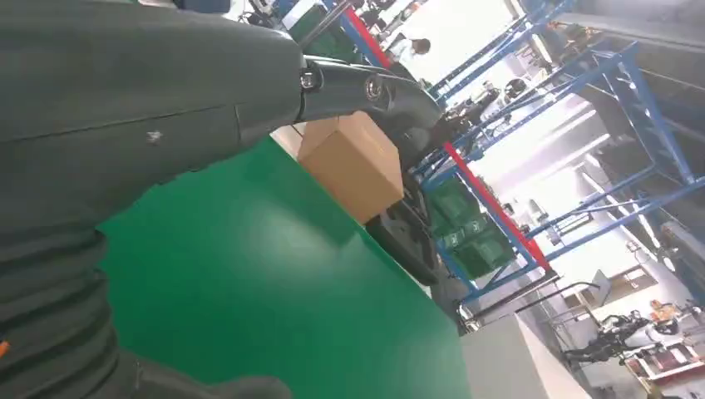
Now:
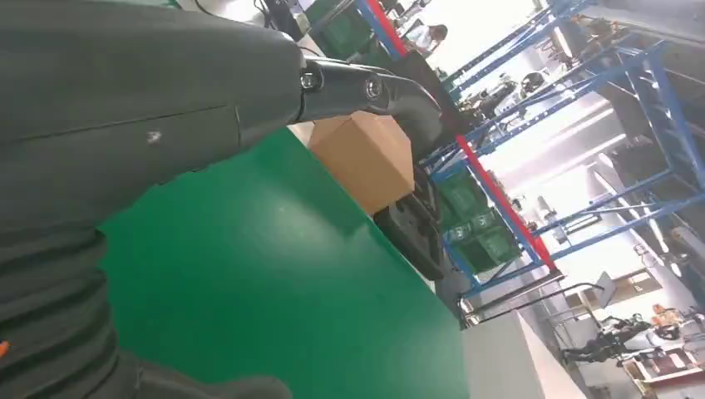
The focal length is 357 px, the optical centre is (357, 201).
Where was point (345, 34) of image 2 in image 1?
[329, 50]
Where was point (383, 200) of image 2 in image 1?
[374, 209]
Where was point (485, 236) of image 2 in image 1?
[479, 241]
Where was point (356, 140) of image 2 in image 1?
[344, 151]
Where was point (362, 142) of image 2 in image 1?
[350, 152]
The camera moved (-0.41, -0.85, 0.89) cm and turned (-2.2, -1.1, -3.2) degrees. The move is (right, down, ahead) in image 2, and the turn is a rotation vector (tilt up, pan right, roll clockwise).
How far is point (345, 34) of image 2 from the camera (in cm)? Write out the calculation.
Match in image 1: (329, 50)
Lens distortion: small
Without the rotation = (329, 50) rotated by (2.2, 1.1, 3.2) degrees = (344, 33)
Shift in x = 344 - 345 = -1 px, too small to triangulate
Estimated depth ≈ 201.3 cm
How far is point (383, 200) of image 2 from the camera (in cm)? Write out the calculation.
Match in image 1: (374, 209)
Lens distortion: small
Without the rotation = (374, 209) rotated by (2.2, 1.1, 3.2) degrees = (381, 196)
Shift in y = 196 - 200 = -4 px, too small to triangulate
Estimated depth ≈ 72.1 cm
